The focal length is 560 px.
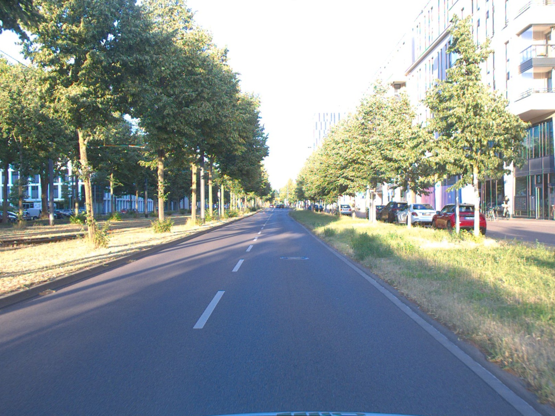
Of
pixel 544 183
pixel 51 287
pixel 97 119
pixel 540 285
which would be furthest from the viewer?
pixel 544 183

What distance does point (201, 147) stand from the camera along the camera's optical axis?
3446 centimetres

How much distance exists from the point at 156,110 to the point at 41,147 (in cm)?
1727

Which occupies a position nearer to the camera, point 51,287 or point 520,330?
point 520,330

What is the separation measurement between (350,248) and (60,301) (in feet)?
36.0

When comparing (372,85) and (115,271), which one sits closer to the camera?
(115,271)

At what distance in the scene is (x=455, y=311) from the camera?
24.5 feet

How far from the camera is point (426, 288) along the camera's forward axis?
936 centimetres

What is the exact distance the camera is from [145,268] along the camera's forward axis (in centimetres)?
1403

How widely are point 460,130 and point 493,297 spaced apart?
32.8 feet

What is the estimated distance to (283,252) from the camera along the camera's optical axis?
1882cm

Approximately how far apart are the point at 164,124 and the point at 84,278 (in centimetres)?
1381

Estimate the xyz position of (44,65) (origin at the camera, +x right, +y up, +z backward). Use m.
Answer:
(-6.63, 3.87, -16.11)

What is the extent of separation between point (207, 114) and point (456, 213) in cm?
1262

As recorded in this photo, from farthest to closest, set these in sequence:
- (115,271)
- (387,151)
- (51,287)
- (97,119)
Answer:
(387,151), (97,119), (115,271), (51,287)

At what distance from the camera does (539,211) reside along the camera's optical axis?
4184cm

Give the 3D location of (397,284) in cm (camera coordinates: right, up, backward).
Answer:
(222, -134, -1030)

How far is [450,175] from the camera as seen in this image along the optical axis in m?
18.8

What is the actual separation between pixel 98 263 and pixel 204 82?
47.3 feet

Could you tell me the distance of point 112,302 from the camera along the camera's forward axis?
8.95 meters

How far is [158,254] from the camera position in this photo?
17.9 m

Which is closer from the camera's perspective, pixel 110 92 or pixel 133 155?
pixel 110 92

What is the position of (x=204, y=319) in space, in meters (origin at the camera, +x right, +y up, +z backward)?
(-0.98, -1.43, -7.57)
